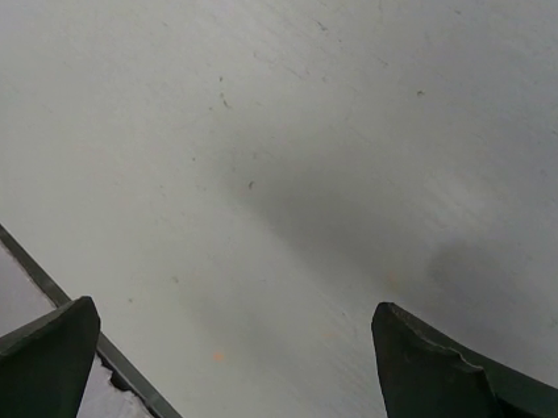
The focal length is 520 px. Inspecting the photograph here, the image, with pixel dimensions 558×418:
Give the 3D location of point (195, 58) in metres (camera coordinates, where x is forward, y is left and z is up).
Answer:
(0.202, 0.032, 0.057)

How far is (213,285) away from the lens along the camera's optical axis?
22.5 cm

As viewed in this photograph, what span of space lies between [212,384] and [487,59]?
0.179 m

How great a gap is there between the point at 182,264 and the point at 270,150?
2.88 inches

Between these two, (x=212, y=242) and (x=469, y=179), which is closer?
(x=469, y=179)

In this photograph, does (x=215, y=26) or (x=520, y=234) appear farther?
(x=215, y=26)

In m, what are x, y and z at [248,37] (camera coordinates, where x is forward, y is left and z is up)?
(0.188, 0.011, 0.060)

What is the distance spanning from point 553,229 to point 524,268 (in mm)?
14

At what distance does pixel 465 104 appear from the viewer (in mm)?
155

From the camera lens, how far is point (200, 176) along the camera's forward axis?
21.4 cm

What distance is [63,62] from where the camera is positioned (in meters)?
0.243

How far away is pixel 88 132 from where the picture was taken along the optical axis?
0.245m

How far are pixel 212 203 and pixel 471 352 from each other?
5.12 inches

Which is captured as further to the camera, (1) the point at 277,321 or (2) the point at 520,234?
(1) the point at 277,321

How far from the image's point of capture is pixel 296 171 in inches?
7.47

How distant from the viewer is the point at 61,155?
10.26 inches

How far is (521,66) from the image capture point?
0.145m

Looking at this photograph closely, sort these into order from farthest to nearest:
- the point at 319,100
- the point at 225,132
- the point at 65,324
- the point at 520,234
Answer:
the point at 225,132 > the point at 319,100 > the point at 520,234 > the point at 65,324

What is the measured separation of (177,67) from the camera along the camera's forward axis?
208 mm

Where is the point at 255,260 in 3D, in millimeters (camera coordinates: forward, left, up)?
(209, 10, -21)

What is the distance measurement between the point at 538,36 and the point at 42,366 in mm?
148

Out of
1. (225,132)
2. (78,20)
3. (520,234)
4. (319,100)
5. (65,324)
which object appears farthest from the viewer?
(78,20)

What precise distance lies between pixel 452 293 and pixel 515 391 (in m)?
0.085
